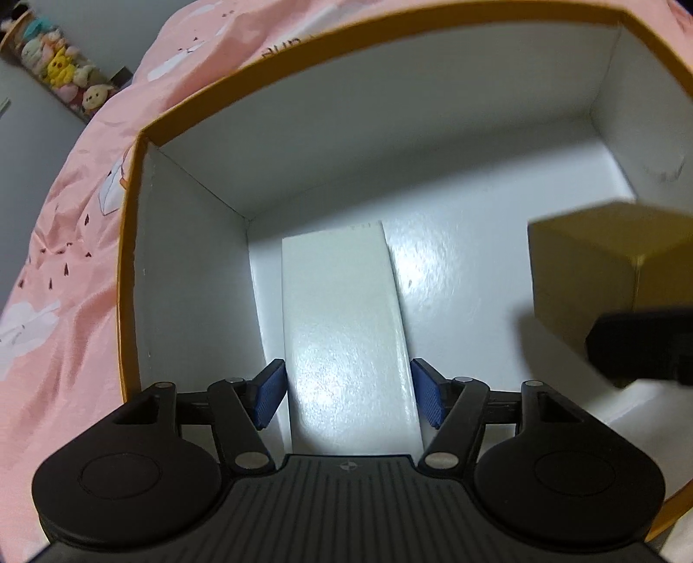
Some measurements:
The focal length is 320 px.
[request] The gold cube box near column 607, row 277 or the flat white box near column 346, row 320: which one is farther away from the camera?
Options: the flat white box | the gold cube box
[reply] the flat white box
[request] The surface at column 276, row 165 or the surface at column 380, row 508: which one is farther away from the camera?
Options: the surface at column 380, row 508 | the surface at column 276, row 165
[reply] the surface at column 276, row 165
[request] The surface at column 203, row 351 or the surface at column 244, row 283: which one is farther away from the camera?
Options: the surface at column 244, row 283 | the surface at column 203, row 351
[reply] the surface at column 244, row 283
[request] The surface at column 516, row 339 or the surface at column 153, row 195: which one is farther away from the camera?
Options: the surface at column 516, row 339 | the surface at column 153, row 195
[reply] the surface at column 516, row 339
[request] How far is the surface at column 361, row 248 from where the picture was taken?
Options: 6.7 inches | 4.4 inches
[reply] 6.7 inches
